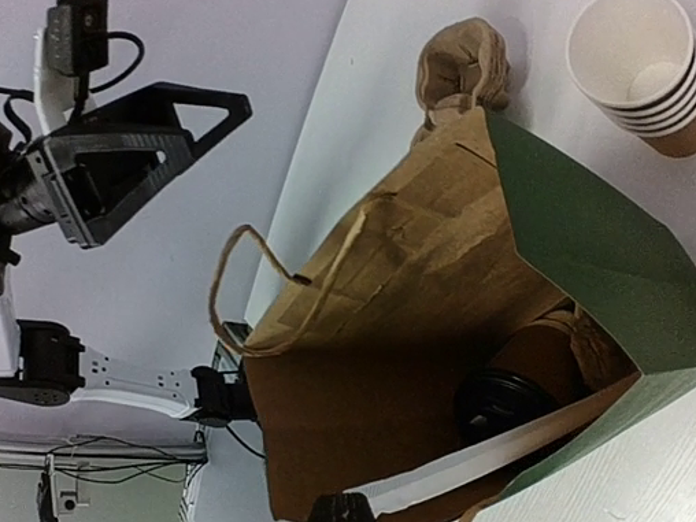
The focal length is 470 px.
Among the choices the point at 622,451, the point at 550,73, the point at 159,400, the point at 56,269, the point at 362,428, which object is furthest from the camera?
the point at 56,269

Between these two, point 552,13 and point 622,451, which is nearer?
point 622,451

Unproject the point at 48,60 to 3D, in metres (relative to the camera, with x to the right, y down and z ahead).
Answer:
(-0.175, -0.118, 0.221)

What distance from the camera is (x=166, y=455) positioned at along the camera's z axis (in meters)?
0.880

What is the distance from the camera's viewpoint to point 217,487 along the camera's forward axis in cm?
88.5

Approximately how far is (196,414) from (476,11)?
67.9 centimetres

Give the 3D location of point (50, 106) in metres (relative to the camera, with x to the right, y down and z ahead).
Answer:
(-0.177, -0.093, 0.232)

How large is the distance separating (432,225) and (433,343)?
0.128m

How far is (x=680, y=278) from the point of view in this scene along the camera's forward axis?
0.222 metres

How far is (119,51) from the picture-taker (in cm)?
63.3

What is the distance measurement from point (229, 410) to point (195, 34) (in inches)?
23.96

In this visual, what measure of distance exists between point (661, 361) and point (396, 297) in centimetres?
17.1

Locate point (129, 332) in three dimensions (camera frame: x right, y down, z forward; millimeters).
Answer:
(-400, 129, 793)

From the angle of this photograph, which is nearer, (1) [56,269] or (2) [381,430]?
(2) [381,430]

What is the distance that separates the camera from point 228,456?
855mm

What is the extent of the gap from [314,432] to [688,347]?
203mm

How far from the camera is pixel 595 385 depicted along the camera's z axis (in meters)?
0.296

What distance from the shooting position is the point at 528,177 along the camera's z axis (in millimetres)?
158

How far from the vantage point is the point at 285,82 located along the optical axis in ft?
2.634

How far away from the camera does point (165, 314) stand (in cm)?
82.3

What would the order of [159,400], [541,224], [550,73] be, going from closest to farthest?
[541,224] < [550,73] < [159,400]

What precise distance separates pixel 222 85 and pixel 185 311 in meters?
0.415

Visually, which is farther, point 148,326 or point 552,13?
point 148,326
